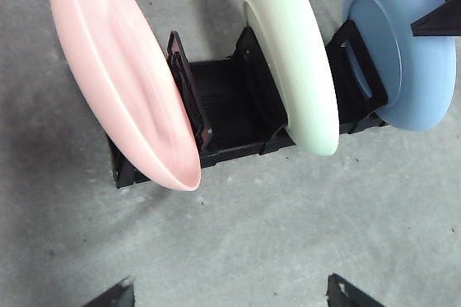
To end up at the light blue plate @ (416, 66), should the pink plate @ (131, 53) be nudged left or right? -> right
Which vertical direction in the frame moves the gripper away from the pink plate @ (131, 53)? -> down
